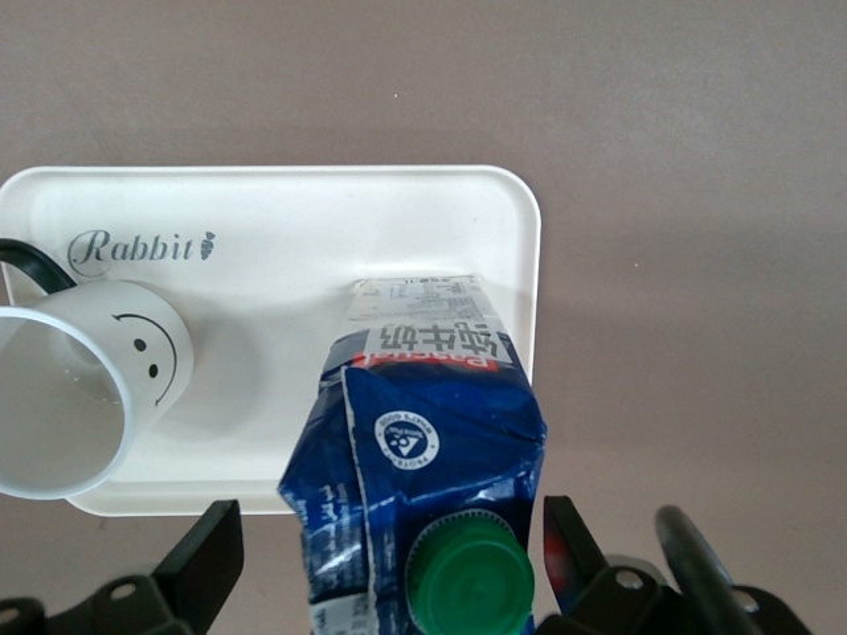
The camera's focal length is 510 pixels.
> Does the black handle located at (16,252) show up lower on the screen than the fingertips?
No.
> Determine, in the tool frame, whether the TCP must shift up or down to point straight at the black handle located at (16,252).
Up.
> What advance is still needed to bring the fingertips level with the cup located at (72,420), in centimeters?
11.9 cm.
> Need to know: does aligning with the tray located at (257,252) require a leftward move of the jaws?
Yes.
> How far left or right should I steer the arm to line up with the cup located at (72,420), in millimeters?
Left: 185 mm.
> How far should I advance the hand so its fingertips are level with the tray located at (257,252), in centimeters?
14.6 cm.
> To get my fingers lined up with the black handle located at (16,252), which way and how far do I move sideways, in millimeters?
Left: 208 mm.
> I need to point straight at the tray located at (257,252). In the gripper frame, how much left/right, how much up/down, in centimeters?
Left: 8.7 cm, up: 8.3 cm.
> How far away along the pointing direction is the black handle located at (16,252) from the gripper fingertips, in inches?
4.8 in.
